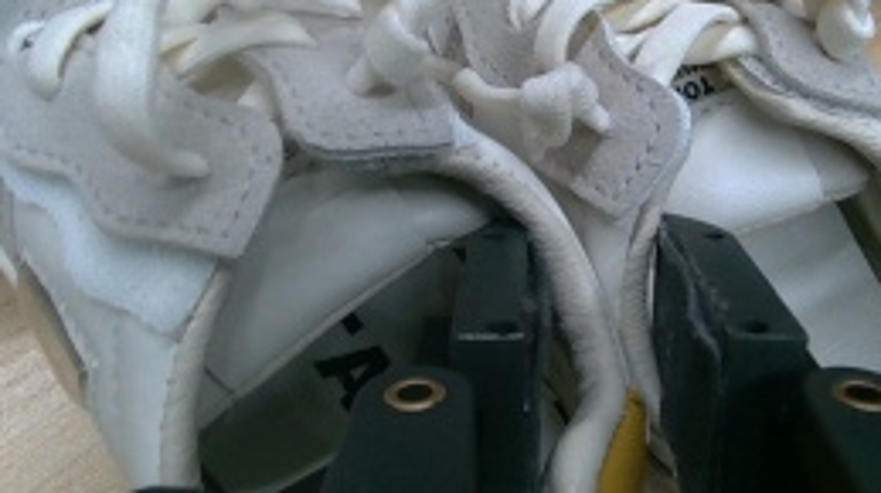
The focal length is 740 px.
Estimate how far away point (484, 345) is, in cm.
7.5
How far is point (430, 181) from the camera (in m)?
0.10
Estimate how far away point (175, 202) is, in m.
0.08
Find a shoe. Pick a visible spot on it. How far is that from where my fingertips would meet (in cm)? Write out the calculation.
Where the fingertips would meet: at (587, 284), depth ≈ 11.4 cm
Shoe: at (226, 209), depth ≈ 8.1 cm
Ahead = object depth - fingertip depth = 8.1 - 11.4 = -3.3 cm
Right of the fingertips ≈ -4.2 cm
Down from the fingertips ≈ -1.0 cm
Straight-line distance = √(ahead² + right² + down²) = √((-3.3)² + (-4.2)² + (-1.0)²) = 5.4 cm
